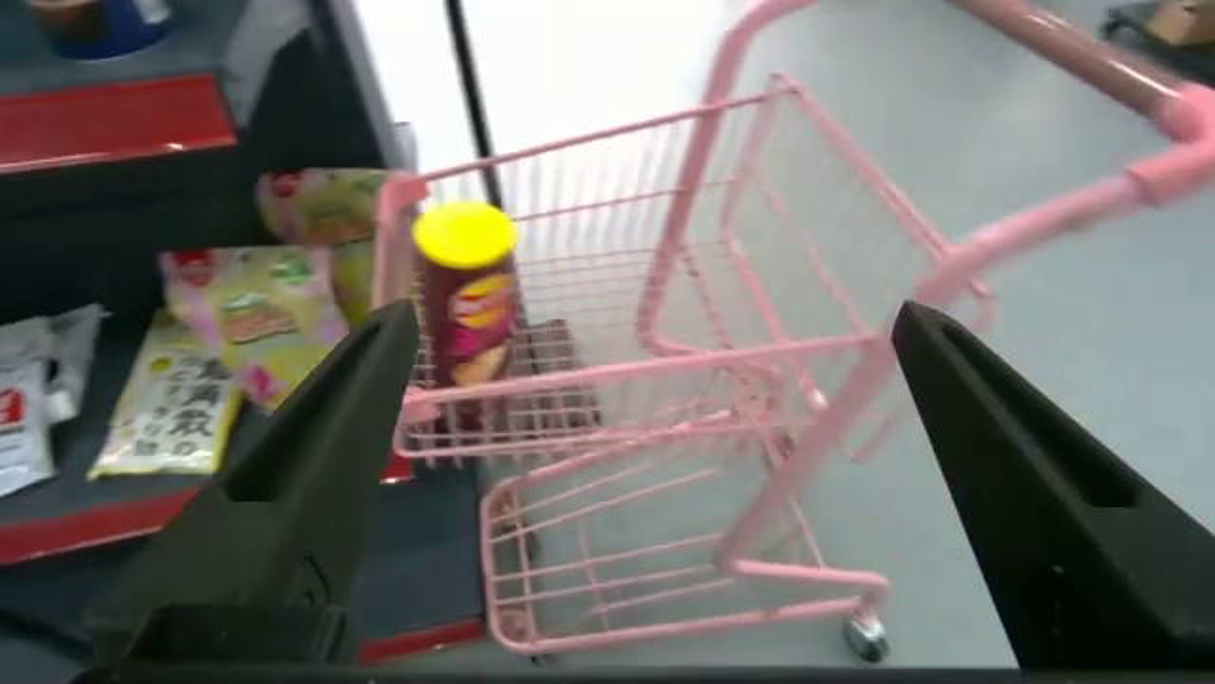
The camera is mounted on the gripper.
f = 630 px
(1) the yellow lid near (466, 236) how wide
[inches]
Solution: 2.8
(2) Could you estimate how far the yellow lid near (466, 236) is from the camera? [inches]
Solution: 17.2
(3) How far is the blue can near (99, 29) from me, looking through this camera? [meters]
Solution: 0.362
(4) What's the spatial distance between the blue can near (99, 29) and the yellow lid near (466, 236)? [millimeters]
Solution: 235
